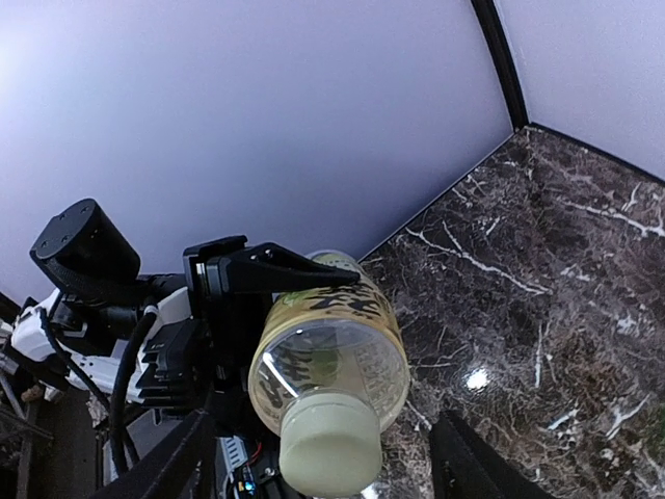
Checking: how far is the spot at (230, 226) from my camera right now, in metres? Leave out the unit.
0.563
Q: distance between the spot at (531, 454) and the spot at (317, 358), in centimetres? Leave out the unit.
34.6
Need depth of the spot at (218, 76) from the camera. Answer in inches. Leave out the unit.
17.3
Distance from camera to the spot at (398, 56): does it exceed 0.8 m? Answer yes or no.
No
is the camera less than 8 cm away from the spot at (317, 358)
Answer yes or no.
No
